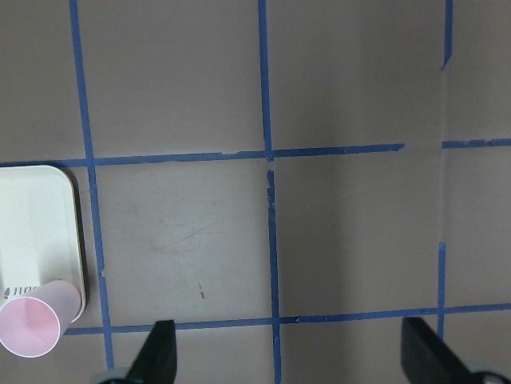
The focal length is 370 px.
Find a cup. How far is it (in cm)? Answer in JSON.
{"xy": [36, 318], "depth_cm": 48.7}
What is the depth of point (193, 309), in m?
0.532
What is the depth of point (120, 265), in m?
0.520
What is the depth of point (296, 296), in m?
0.533
